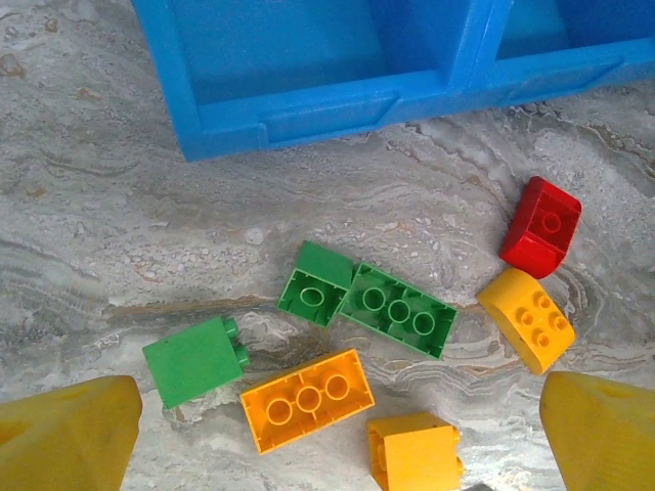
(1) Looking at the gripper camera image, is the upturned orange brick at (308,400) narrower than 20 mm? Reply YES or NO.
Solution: NO.
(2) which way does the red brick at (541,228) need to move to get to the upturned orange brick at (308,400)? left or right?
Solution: left
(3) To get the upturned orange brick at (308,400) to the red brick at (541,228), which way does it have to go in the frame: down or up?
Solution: up
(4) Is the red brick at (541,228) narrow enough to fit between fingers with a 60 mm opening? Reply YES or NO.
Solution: YES.
